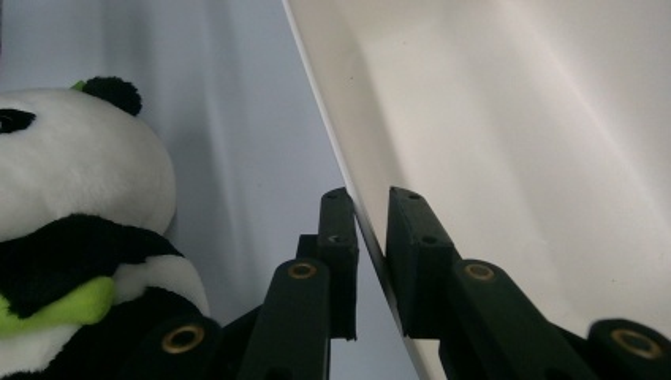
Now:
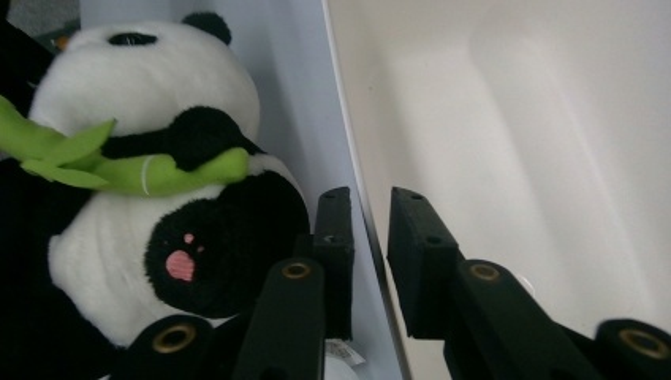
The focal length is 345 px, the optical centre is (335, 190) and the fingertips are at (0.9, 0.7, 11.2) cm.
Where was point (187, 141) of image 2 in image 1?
[21, 283]
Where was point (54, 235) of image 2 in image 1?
out of view
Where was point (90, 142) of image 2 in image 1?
out of view
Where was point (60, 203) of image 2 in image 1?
out of view
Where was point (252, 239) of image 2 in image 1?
out of view
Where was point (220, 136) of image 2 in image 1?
[71, 272]
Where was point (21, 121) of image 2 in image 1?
out of view
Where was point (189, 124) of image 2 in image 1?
[23, 262]
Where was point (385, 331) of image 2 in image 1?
out of view
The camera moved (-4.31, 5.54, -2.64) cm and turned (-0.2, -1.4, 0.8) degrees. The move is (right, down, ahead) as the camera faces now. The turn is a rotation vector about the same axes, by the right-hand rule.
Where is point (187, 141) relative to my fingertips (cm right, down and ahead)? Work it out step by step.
In image 1: (21, 283)
Lens distortion: small
Without the rotation = (21, 283) rotated by (0.2, 1.4, -0.8) degrees = (38, 284)
Shift in x = 38 - 187 = -149 px
Pixels from centre = 38 - 335 = -297 px
Depth = (focal length * move right - pixels from centre * move ahead) / shift = (345 * (-4.31) - (-297) * (-2.64)) / (-149) = (-1486.95 - 784.08) / (-149) = -2271.03 / (-149) = 15.2 cm
Right of the camera = (x - centre x) * depth / focal length = (187 - 335) * 15.2 / 345 = -6.5 cm
Down from the camera = (y - centre y) * depth / focal length = (141 - 190) * 15.2 / 345 = -2.2 cm
Offset = (right, down, depth) - fingertips = (-6.5, -2.2, 15.2) - (0.9, 0.7, 11.2) = (-7.4, -2.9, 4.0) cm
Between the fingers? no
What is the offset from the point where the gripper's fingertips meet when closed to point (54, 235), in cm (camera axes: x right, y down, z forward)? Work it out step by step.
In image 1: out of view, so can't triangulate
Depth ~ 16.6 cm
Right of the camera = (x - centre x) * depth / focal length = (54 - 335) * 16.6 / 345 = -13.5 cm
Down from the camera = (y - centre y) * depth / focal length = (235 - 190) * 16.6 / 345 = 2.2 cm
Offset = (right, down, depth) - fingertips = (-13.5, 2.2, 16.6) - (0.9, 0.7, 11.2) = (-14.4, 1.5, 5.4) cm
Between the fingers? no
